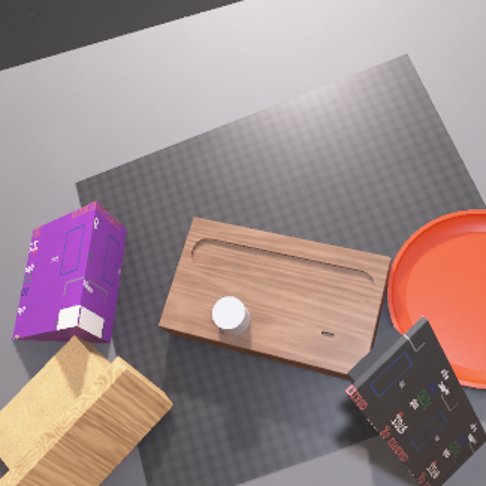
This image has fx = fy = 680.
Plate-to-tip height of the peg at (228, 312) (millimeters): 27
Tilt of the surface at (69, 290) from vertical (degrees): 54
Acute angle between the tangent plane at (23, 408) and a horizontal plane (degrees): 0
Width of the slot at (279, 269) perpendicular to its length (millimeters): 34
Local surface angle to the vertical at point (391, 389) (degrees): 23
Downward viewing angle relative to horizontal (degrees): 67
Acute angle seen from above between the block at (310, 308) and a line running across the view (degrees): 16
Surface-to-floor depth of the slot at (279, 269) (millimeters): 4
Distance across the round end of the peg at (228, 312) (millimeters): 32
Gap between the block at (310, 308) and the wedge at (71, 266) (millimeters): 66
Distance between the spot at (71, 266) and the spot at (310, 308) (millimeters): 254
